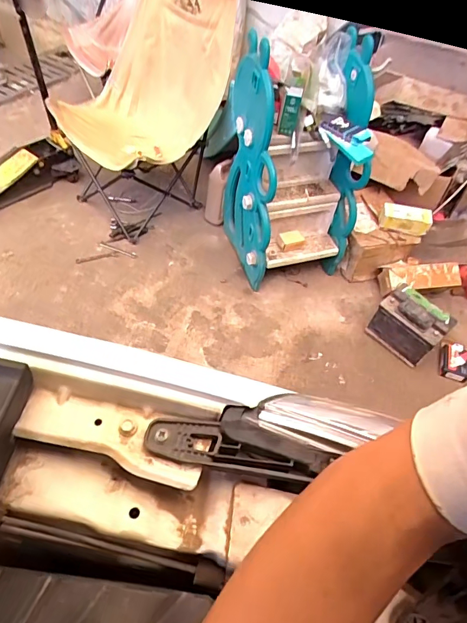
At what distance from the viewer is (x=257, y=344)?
163.6 cm

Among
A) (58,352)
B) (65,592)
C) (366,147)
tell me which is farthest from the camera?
(366,147)

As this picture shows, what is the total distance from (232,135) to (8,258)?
3.671 feet

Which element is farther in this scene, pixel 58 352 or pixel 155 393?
pixel 58 352

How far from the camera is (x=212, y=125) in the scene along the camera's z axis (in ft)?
5.666

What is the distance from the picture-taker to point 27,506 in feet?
0.987

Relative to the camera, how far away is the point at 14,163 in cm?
196.9

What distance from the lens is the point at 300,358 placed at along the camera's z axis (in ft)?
5.343

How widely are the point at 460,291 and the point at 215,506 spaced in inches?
71.85

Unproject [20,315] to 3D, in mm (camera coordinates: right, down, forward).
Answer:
(-903, 15, 1744)

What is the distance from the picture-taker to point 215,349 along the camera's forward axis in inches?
62.94

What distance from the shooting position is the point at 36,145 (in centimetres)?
204.5

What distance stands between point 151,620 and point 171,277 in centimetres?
164.8

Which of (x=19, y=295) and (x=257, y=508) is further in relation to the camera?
(x=19, y=295)

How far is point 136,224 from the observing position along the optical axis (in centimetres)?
199.5

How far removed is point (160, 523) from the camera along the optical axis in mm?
307

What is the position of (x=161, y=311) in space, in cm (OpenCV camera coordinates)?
(-30.5, -0.1, 174.5)

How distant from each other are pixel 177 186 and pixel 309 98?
0.966 m

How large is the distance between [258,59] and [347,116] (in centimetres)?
43.6

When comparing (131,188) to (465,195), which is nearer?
(465,195)

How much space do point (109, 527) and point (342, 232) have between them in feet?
5.361

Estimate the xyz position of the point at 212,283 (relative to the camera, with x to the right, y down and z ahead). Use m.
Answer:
(-0.097, -0.127, 1.866)

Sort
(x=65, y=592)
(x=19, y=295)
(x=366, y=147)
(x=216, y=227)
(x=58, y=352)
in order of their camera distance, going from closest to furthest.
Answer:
(x=65, y=592), (x=58, y=352), (x=366, y=147), (x=19, y=295), (x=216, y=227)
